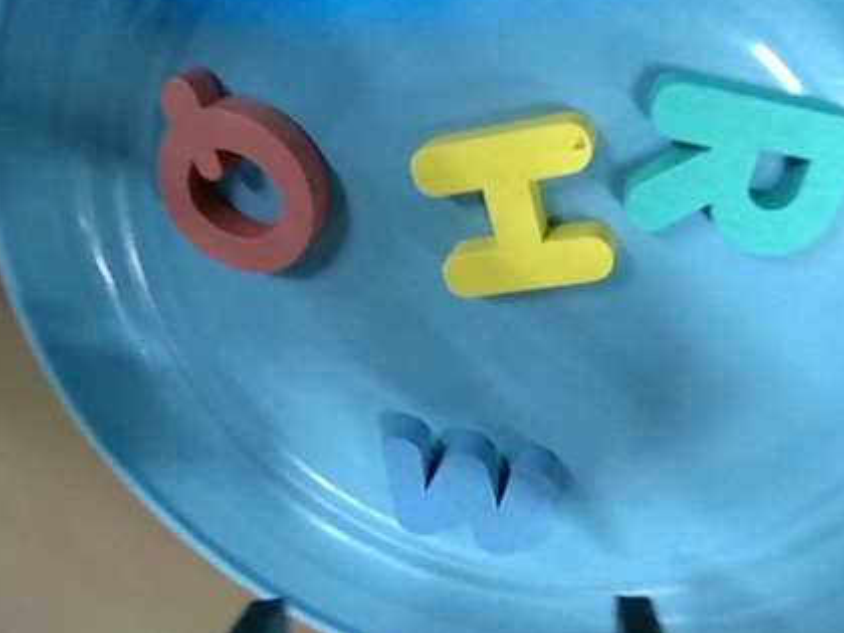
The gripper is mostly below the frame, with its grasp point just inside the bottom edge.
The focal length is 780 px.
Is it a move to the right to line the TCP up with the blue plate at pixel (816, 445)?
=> yes
